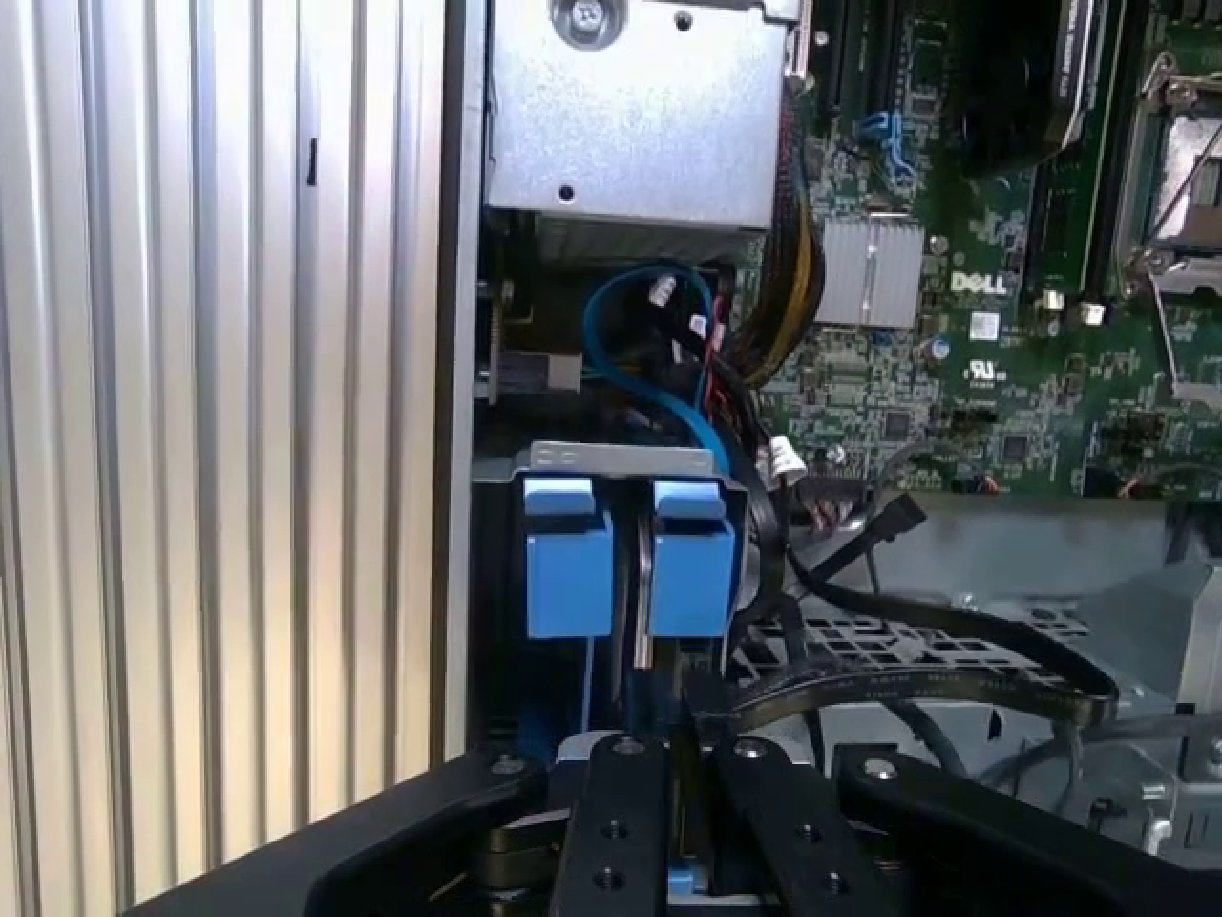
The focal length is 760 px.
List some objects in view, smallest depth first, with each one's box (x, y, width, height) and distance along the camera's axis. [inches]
- silver metal power supply: [485, 0, 317, 262]; 6.3 in
- black flat cable: [703, 663, 412, 71]; 7.3 in
- black flat cable: [714, 424, 73, 193]; 8.9 in
- blue cable: [582, 264, 147, 210]; 9.0 in
- corrugated metal panel: [0, 0, 445, 917]; 11.9 in
- silver heatsink: [817, 218, 107, 111]; 12.2 in
- black cable connector: [790, 493, 136, 97]; 12.2 in
- green motherboard: [762, 0, 460, 497]; 13.3 in

